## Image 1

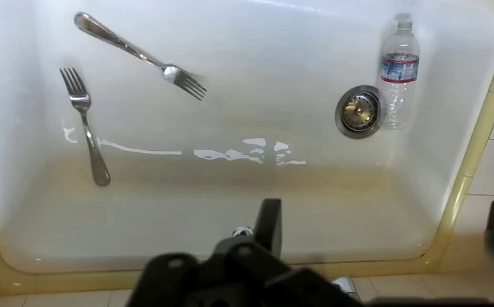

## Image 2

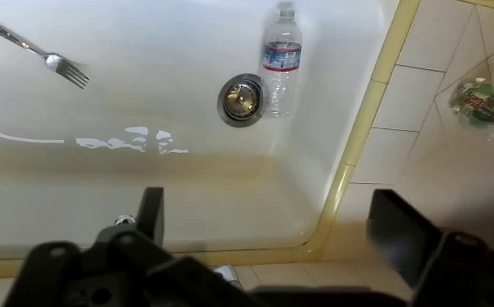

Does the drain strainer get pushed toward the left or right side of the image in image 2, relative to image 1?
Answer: left
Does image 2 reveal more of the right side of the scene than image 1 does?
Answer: yes
